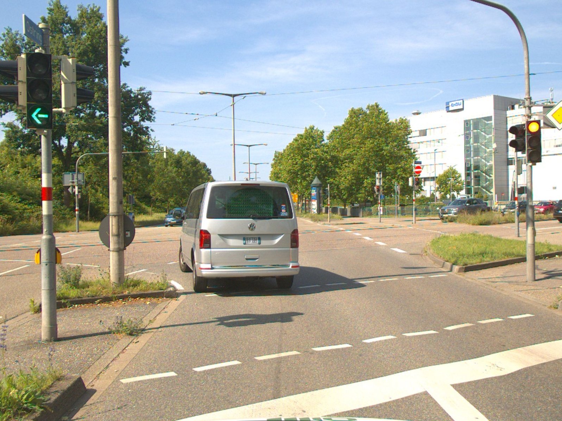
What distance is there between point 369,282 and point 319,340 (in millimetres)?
5103

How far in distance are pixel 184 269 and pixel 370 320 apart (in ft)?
24.7

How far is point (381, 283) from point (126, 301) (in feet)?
16.9

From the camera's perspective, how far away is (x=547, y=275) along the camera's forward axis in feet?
39.1

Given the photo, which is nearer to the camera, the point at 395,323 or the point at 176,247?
the point at 395,323

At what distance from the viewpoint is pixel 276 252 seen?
9663 millimetres

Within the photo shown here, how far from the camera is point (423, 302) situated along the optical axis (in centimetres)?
922

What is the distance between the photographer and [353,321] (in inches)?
306

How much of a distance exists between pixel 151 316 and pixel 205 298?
5.26ft

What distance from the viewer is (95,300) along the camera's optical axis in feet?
29.4

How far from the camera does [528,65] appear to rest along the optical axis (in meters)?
11.4

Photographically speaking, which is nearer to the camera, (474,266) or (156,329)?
(156,329)

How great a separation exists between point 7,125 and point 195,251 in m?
46.1

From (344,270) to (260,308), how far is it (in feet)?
17.8

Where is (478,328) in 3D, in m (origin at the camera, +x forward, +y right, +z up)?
(7.29, 2.54, -1.44)

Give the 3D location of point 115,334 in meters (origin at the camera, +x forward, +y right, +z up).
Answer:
(6.85, -1.99, -1.43)

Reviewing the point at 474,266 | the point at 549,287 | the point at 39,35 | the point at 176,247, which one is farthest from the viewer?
the point at 176,247

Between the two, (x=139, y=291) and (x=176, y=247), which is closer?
(x=139, y=291)

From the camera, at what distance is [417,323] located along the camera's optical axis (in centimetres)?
759

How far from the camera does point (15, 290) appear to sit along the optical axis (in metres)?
11.3

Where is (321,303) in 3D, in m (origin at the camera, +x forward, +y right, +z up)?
(9.20, 0.65, -1.44)

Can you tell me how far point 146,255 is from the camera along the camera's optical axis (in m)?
18.7

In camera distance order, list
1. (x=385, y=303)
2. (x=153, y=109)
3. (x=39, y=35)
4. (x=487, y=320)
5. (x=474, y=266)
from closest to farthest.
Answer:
(x=39, y=35) < (x=487, y=320) < (x=385, y=303) < (x=474, y=266) < (x=153, y=109)
